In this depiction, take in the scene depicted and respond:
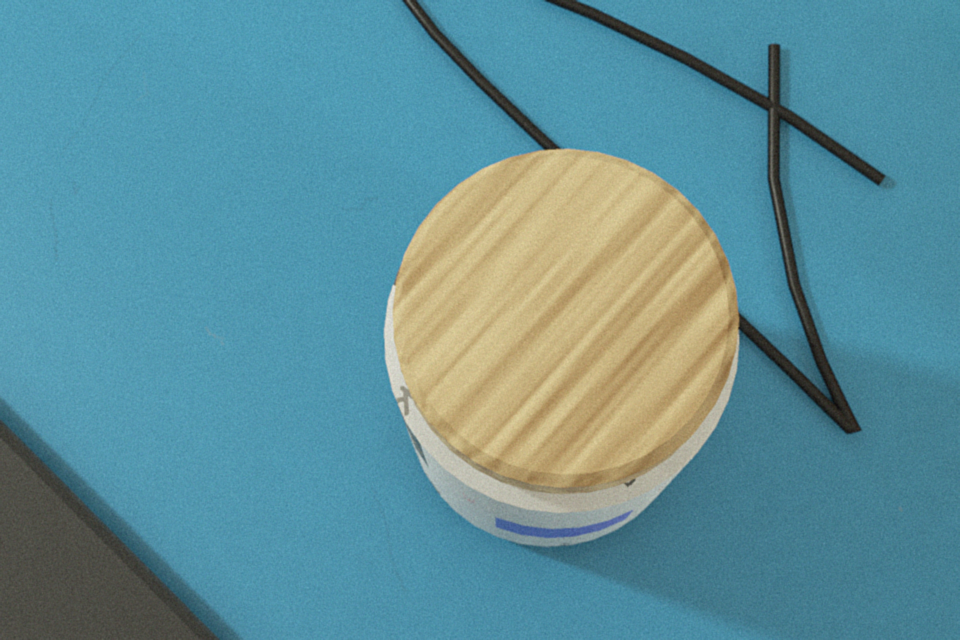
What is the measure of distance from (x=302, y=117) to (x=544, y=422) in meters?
0.154

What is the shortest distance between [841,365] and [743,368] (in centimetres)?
2.3

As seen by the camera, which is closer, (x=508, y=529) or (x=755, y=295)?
(x=508, y=529)

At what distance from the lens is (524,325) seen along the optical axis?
283 mm

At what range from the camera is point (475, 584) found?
1.256 ft

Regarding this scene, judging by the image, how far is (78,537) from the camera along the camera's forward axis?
1.227 feet

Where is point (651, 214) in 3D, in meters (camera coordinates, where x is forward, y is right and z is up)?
(0.287, 0.030, 0.018)

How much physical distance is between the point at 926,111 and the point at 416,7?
129mm

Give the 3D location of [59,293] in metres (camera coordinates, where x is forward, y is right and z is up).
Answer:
(0.398, -0.102, 0.006)

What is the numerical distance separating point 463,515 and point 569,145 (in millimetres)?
96

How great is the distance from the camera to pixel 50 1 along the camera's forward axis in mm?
414

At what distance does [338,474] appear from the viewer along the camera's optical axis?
15.30 inches

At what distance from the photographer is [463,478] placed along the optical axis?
298 millimetres

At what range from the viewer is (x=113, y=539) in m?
0.376

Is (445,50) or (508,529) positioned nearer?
(508,529)

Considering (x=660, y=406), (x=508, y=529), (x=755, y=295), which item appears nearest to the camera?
(x=660, y=406)

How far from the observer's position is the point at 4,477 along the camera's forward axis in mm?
377

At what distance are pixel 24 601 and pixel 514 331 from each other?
153mm

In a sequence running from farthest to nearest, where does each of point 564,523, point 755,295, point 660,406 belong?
point 755,295 > point 564,523 > point 660,406

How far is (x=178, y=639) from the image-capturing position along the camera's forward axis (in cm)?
36.9

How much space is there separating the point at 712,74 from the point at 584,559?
4.85 inches

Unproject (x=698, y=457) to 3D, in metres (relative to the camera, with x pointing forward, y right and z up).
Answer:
(0.388, 0.052, -0.033)

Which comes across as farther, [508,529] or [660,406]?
[508,529]
